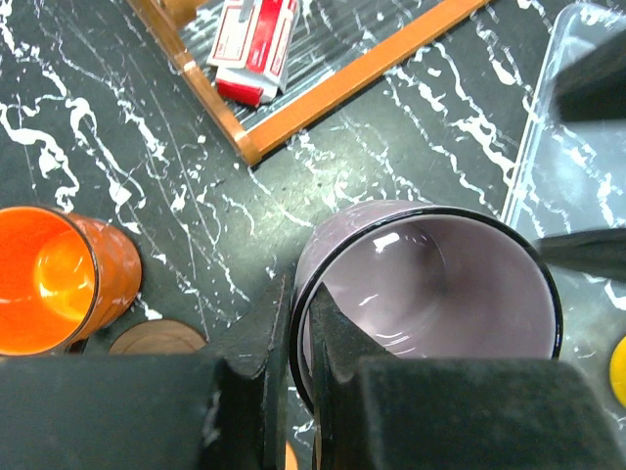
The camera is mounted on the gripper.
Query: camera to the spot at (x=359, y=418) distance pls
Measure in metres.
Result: Looks like 0.032 m.
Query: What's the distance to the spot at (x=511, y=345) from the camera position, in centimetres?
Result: The depth is 14.2 cm.
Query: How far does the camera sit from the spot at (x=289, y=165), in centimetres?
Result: The camera is 32.2 cm from the spot at (x=289, y=165).
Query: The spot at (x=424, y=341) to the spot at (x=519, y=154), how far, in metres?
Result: It's about 0.244 m.
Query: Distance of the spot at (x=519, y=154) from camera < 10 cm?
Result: No.
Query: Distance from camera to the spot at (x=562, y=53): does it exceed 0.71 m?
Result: No.
